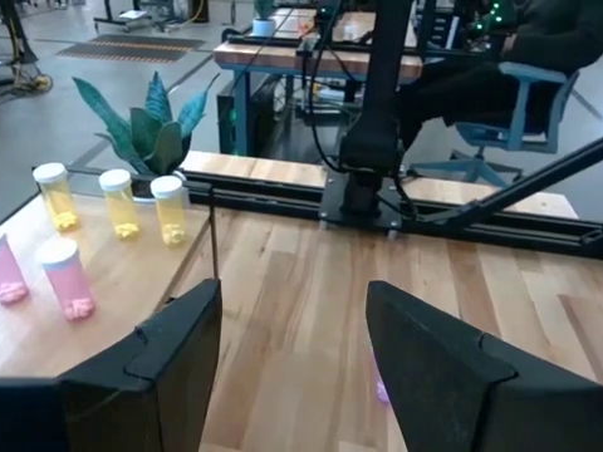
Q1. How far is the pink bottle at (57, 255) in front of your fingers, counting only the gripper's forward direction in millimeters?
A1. Approx. 159 mm.

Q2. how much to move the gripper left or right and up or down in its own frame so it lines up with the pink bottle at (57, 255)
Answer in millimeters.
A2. Left by 154 mm and down by 57 mm.

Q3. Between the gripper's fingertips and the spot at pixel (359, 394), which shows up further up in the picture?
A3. The gripper's fingertips.

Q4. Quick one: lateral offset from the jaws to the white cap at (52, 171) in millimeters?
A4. Left by 208 mm.

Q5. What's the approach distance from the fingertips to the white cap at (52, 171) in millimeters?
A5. Approx. 272 mm.

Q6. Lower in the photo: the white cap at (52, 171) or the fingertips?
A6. The fingertips.

